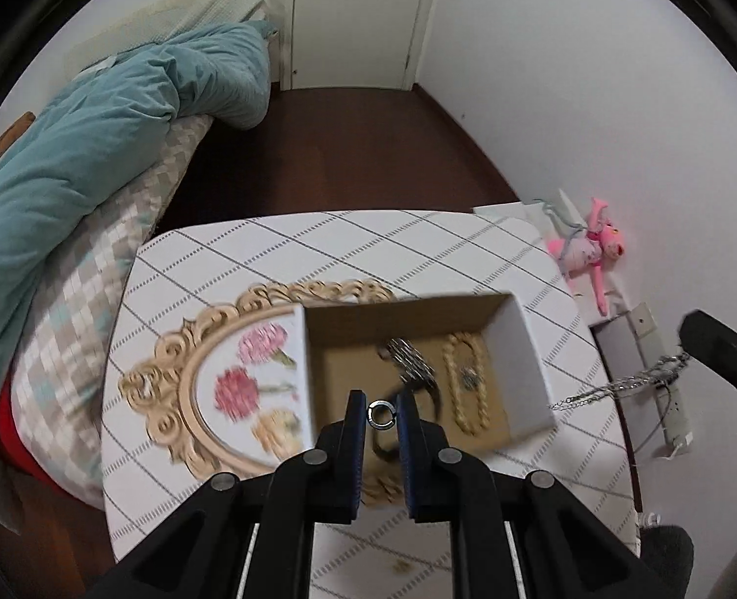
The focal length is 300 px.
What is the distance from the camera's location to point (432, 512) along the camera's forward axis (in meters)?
0.061

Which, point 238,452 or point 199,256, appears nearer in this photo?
point 238,452

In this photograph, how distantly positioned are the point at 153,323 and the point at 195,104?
0.552 m

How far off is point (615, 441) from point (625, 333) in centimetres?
60.4

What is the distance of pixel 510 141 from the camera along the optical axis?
103.5 cm

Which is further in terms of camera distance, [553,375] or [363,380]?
[553,375]

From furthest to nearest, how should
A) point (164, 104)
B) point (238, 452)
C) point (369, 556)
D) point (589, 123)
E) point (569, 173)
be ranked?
point (569, 173) > point (589, 123) > point (164, 104) > point (238, 452) > point (369, 556)

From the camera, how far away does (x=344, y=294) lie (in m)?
0.304

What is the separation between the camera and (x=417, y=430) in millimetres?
89

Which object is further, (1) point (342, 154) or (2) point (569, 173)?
(1) point (342, 154)

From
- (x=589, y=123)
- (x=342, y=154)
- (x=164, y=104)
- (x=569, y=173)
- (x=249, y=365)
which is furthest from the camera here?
(x=342, y=154)

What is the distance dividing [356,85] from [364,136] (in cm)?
85.1

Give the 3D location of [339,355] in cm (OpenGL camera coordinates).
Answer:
(-2.6, -5.0, -26.5)

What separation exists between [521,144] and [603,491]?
1182 mm

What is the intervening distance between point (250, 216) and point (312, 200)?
0.755 feet

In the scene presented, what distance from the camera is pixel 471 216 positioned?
0.394m

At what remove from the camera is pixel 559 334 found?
0.306 metres

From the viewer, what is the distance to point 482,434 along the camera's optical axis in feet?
0.780

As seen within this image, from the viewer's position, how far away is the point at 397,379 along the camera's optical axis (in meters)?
0.259

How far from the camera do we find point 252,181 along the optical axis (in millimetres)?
1072

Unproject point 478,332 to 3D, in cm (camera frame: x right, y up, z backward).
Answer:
(11.1, -3.2, -28.8)

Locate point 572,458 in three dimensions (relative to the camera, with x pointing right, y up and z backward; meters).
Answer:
(0.212, -0.161, -0.227)

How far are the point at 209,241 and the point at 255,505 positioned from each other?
1.088 feet
